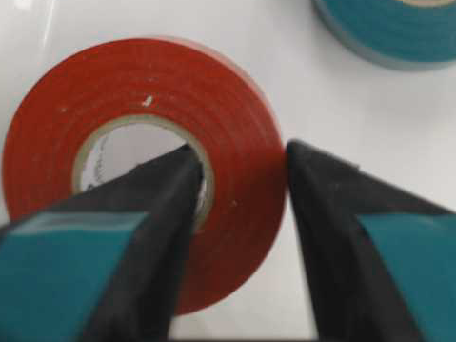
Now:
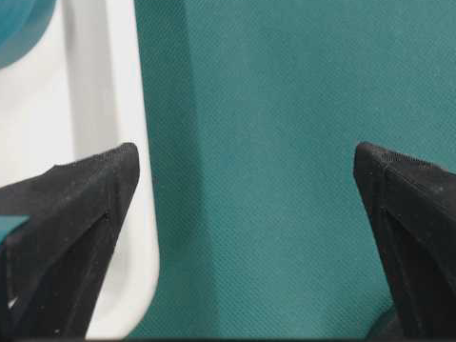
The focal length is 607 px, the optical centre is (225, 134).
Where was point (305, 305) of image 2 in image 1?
out of view
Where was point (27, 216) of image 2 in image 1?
on the gripper
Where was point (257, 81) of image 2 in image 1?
out of view
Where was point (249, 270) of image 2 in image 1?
out of view
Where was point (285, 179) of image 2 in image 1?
out of view
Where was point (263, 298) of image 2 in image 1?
out of view
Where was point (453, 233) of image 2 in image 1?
on the gripper
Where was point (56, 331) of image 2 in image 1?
on the gripper
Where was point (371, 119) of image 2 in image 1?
out of view
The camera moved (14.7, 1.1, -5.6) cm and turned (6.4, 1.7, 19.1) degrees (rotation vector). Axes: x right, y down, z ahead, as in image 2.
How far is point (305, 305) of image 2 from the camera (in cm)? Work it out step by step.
Same point in image 1: out of view, so can't triangulate
Depth ≈ 23.6 cm
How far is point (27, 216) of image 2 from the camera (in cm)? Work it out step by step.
Same point in image 1: it moves with the camera, so can't triangulate
Depth ≈ 10.7 cm
